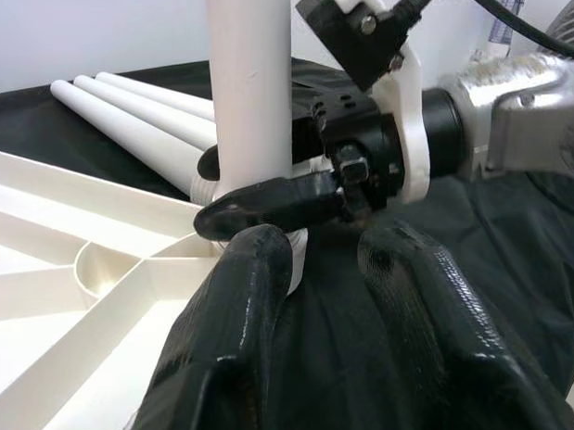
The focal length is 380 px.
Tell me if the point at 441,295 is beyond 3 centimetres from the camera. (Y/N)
Y
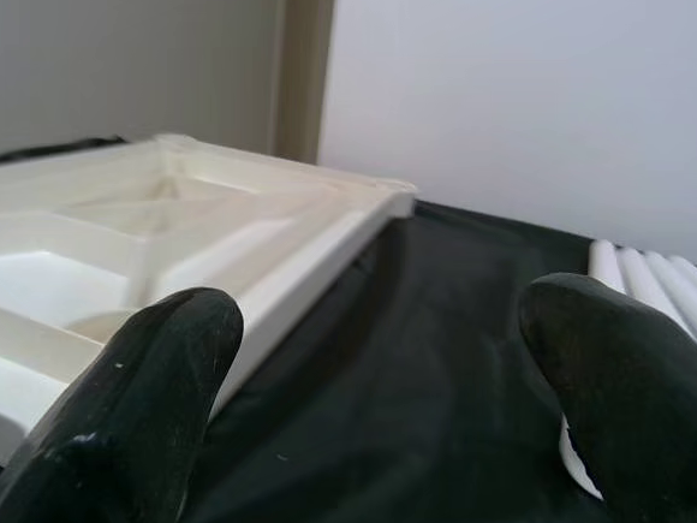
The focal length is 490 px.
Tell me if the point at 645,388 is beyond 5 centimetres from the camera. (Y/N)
Y
